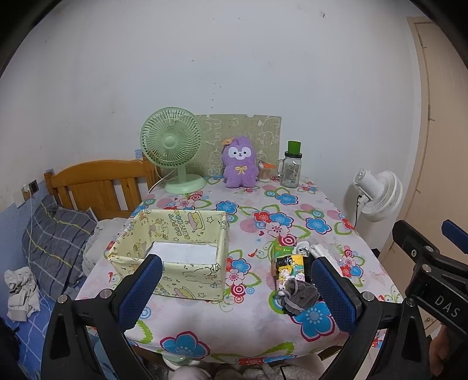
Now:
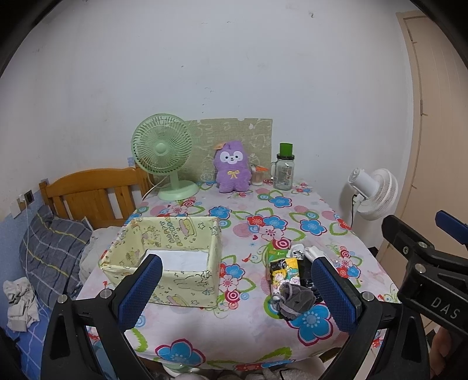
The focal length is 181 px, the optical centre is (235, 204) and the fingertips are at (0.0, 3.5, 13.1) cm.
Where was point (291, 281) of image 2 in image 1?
[296, 277]
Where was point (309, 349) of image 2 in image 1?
[311, 345]
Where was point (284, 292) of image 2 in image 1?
[289, 287]
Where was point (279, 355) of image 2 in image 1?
[282, 349]
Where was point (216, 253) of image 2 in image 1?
[224, 247]
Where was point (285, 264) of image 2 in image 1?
[291, 260]
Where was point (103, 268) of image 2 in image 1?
[111, 259]
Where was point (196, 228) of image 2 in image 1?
[204, 222]
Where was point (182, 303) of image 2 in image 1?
[188, 296]
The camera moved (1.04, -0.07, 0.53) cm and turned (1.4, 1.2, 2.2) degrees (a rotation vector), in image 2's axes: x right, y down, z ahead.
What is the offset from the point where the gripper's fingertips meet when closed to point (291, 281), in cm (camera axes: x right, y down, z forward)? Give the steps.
Same point in image 1: (296, 277)
Lens distortion: too large to triangulate
Depth by eye ≈ 28.3 cm
Right of the camera ≈ 9.7 cm
Down from the camera ≈ 13.4 cm
From the fingertips = (right, down, depth) − fingertips = (9.7, 13.4, 28.3) − (0.0, 3.5, 13.1) = (9.7, 9.9, 15.2) cm
Would the fingertips close on that exact spot? no
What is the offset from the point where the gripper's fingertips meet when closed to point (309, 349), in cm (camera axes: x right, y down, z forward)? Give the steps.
Same point in image 1: (311, 345)
Lens distortion: too large to triangulate
Depth by eye ≈ 18.9 cm
Right of the camera ≈ 11.3 cm
Down from the camera ≈ 22.1 cm
From the fingertips = (right, down, depth) − fingertips = (11.3, 22.1, 18.9) − (0.0, 3.5, 13.1) = (11.3, 18.6, 5.8) cm
Would the fingertips close on that exact spot? no
